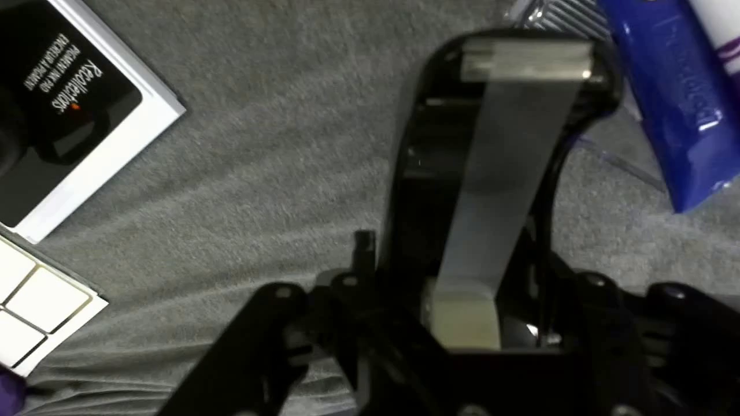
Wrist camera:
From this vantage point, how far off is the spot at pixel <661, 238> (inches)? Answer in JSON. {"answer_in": 10.6}
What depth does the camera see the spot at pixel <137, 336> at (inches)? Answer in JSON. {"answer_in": 15.7}
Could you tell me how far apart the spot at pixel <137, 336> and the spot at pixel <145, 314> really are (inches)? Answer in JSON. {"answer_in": 1.5}
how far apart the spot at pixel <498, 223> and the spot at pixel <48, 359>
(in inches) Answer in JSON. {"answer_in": 20.1}
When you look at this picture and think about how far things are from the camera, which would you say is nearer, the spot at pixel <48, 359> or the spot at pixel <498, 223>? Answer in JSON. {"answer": "spot at pixel <498, 223>"}
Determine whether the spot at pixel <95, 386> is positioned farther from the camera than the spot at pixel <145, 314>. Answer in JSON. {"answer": true}
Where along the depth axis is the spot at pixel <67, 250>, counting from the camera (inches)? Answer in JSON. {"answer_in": 13.5}
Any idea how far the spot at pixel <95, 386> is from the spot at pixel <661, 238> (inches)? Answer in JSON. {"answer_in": 21.1}
